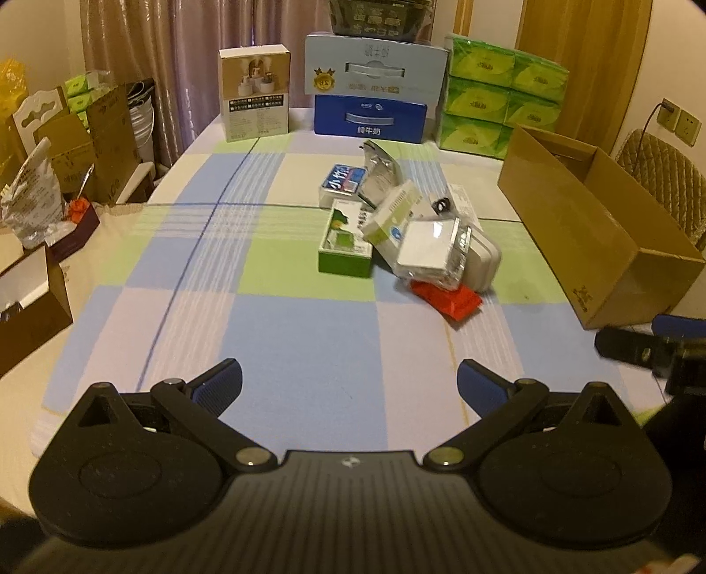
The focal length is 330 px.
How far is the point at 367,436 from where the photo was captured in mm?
237

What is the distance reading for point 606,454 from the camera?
0.155 ft

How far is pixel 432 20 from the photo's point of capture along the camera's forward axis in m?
1.10

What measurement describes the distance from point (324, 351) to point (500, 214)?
366mm

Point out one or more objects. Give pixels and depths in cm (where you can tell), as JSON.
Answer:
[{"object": "chair", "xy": [658, 177]}, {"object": "white-topped clear pack", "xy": [430, 252]}, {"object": "silver foil pouch", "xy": [380, 175], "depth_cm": 41.2}, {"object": "blue-and-white box", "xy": [343, 181], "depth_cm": 44.1}, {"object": "white product box", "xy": [255, 93], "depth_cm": 53.1}, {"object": "red packet", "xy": [446, 298], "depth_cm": 31.9}]

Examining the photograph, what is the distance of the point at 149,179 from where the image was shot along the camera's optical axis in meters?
1.22

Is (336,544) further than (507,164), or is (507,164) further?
(507,164)

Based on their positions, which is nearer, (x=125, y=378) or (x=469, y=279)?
(x=125, y=378)

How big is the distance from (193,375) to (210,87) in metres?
1.57

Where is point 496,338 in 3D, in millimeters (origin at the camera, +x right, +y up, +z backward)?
(150, -58, -312)

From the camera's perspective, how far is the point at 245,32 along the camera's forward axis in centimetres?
110.5

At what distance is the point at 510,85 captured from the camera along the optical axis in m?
0.51

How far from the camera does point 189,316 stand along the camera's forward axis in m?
0.30

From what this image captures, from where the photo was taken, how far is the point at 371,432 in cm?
24.0

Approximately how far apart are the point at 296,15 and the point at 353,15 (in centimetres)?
100.3

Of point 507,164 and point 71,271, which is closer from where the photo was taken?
point 507,164

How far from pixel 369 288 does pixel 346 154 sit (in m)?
0.33

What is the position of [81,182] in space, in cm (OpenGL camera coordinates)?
(-92.8, 34.3, -81.1)
